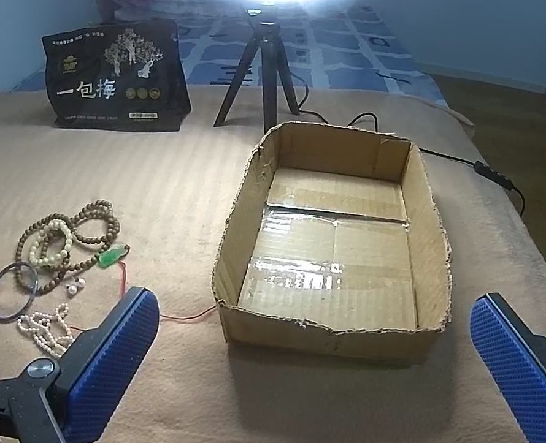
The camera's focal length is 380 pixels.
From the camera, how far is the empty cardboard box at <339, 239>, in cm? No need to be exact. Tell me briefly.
I'd say 38 cm.
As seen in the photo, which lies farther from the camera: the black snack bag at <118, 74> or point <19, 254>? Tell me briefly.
It would be the black snack bag at <118, 74>.
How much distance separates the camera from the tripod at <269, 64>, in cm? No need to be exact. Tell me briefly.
46 cm from the camera.
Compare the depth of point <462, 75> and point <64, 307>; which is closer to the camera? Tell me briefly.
Point <64, 307> is in front.
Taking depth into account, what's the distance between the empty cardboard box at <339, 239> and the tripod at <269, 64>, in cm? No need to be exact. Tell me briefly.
Around 25 cm.
